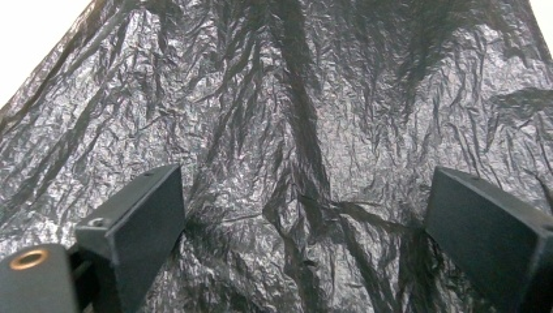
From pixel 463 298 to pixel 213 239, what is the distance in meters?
0.08

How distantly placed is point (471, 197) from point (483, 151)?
6.4cm

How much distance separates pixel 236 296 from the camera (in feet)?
0.32

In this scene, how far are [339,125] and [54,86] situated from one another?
0.445 ft

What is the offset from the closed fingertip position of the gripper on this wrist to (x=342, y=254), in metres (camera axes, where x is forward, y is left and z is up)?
(-0.010, -0.015, -0.029)

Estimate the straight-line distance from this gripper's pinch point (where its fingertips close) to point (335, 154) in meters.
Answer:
0.02

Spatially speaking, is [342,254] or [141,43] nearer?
[342,254]

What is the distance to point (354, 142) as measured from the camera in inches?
4.86

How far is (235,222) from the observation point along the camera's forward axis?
0.11 meters

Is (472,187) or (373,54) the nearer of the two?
(472,187)

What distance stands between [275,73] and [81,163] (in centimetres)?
9.4

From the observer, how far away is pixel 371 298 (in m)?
0.09

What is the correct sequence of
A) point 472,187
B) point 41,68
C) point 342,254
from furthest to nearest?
point 41,68 > point 342,254 > point 472,187

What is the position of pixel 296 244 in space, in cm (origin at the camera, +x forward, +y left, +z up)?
(10.4, -0.8, -3.2)

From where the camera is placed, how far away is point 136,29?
15.2 centimetres

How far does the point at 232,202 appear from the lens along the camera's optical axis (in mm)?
112

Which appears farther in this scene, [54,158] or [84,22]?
[84,22]

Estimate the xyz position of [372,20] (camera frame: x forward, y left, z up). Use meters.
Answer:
(0.158, -0.054, 0.076)

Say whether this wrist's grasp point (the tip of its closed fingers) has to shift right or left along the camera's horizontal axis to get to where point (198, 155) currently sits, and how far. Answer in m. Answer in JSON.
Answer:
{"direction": "left", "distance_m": 0.041}

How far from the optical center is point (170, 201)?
7.8 cm

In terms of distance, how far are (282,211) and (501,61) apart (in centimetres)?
13.4

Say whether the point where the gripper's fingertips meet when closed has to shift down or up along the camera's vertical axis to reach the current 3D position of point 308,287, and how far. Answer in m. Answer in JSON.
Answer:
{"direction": "down", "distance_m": 0.039}

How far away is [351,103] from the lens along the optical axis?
0.435ft

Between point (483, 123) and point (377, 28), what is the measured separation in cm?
7.3

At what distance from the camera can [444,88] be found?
13.5 centimetres

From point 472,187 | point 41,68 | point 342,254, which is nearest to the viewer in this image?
point 472,187

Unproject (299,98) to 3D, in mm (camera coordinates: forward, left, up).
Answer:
(133, -11, 27)
